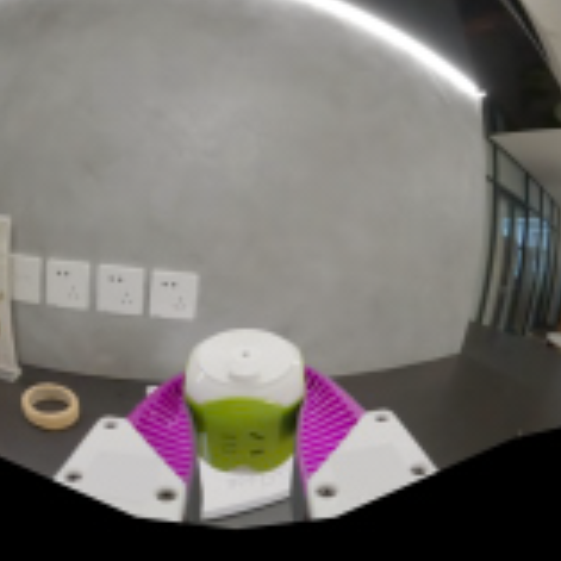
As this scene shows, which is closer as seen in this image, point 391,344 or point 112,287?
point 112,287

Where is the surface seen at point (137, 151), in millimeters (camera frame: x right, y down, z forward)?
(-250, -227, 480)

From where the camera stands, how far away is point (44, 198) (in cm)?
42.6

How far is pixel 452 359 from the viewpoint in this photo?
0.888 m

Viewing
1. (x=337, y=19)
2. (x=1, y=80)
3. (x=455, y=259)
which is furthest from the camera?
(x=455, y=259)

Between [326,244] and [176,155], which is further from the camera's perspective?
[326,244]

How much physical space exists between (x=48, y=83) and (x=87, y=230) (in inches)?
12.37

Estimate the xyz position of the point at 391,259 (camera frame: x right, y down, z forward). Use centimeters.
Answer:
(27.5, -4.7, 73.8)

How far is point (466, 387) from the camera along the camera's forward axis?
0.681 meters

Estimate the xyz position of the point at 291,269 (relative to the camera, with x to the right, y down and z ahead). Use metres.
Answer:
(0.022, -0.021, 0.635)

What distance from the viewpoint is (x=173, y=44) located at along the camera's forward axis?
18.00 inches

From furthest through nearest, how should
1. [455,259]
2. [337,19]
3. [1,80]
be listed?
[455,259]
[337,19]
[1,80]

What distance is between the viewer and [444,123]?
76.4cm

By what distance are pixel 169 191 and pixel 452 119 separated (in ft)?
2.840

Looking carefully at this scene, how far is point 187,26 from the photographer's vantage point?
0.457 m

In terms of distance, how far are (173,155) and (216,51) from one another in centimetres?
24.3

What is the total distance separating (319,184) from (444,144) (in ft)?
1.575

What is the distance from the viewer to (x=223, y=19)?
0.480 meters

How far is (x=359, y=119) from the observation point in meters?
0.642

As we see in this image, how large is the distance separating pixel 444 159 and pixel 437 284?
36.2 centimetres

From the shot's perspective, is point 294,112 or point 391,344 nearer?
point 294,112

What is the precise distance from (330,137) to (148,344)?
568 mm

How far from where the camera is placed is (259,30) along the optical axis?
514mm
